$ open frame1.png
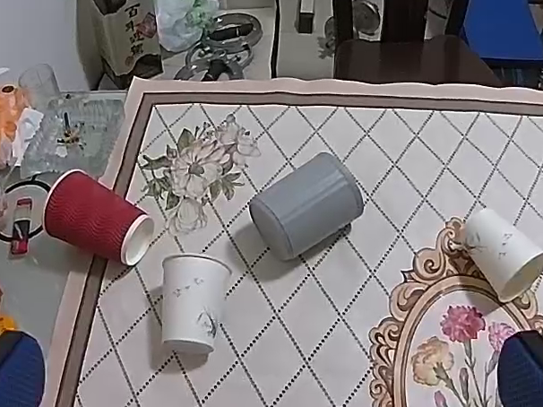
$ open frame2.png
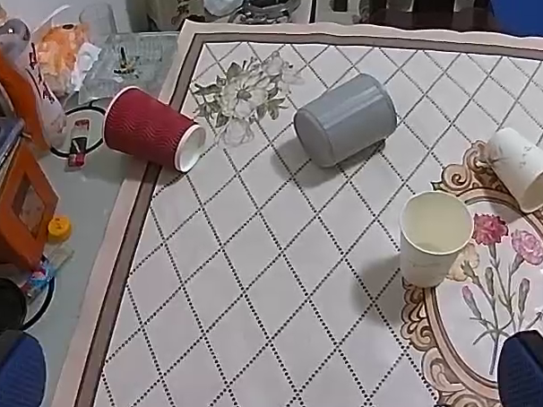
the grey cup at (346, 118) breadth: 12 cm
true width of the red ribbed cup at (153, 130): 7 cm
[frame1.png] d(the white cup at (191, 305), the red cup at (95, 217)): 15 cm
